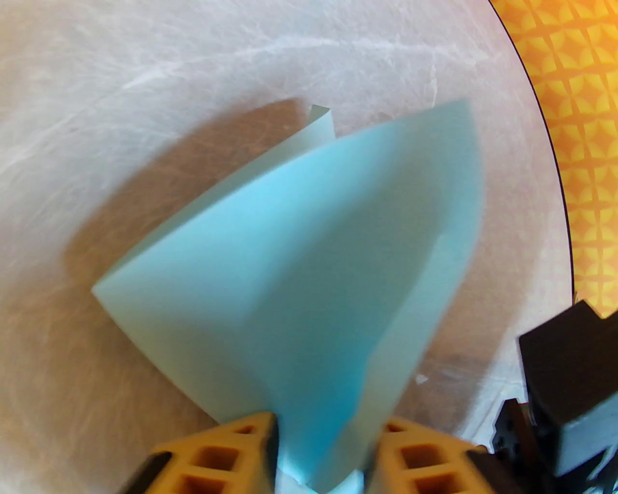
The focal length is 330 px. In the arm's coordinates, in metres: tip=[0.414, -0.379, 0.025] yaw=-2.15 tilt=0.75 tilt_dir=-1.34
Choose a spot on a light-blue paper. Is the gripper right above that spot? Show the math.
Light-blue paper: pixel (297, 292)
Where the gripper would land: (293, 408)
Gap right in the image ≈ -0.001 m
Gap up in the image ≈ 0.036 m
Image right, in the arm's axes = (cos(yaw), sin(yaw)) = (cos(-2.15), sin(-2.15)) = (-0.547, -0.837)
Image up, in the arm's axes = (-sin(yaw), cos(yaw)) = (0.837, -0.547)
Move = gap right · image right + gap up · image up = -0.001 · (-0.547, -0.837) + 0.036 · (0.837, -0.547) = (0.031, -0.019) m
New position = tip + move = (0.414, -0.379) + (0.031, -0.019) = (0.445, -0.398) m
Length of the move = √(0.031² + (-0.019)²) = 0.036 m
Lined up (within 0.02 m)? 0.036 ≥ 0.02, so no
